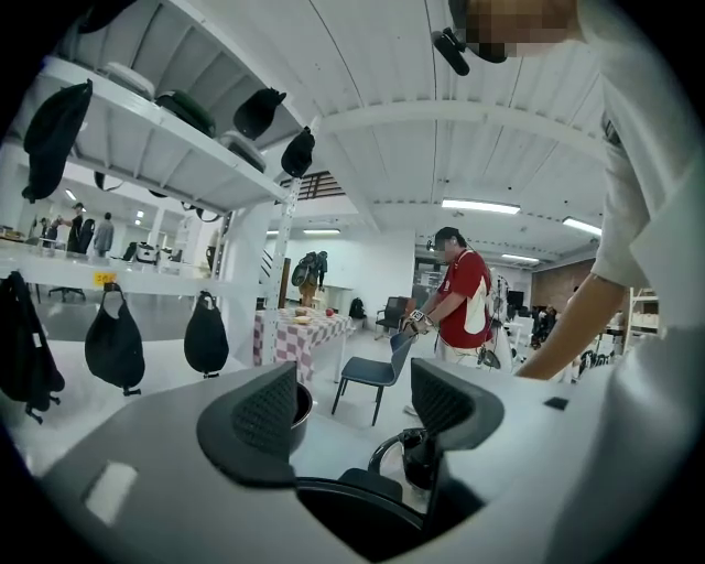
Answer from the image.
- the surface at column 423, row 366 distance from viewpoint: 7.9 centimetres.
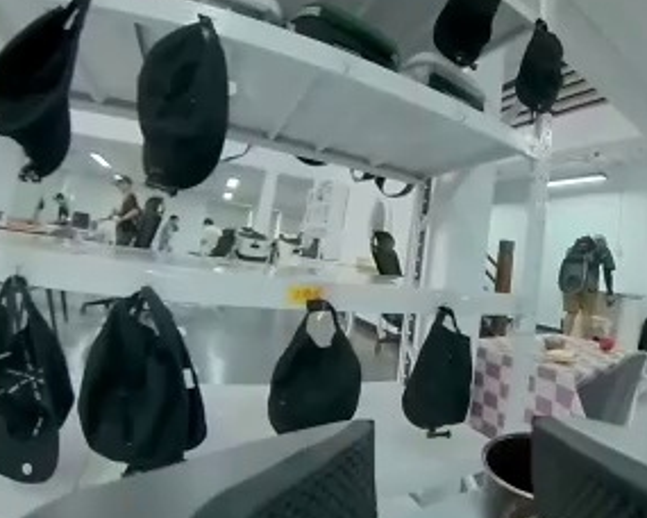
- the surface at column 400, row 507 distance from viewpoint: 53.7 centimetres.
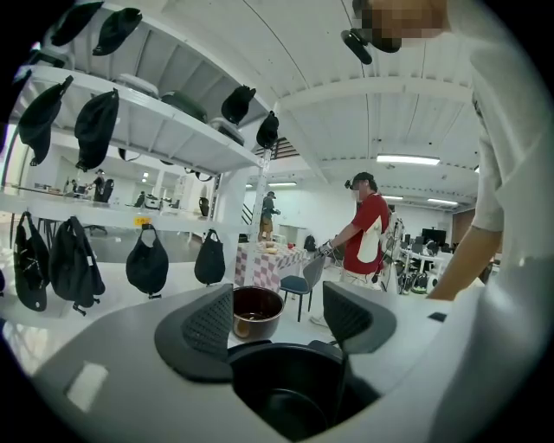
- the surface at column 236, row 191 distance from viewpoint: 118.2 centimetres.
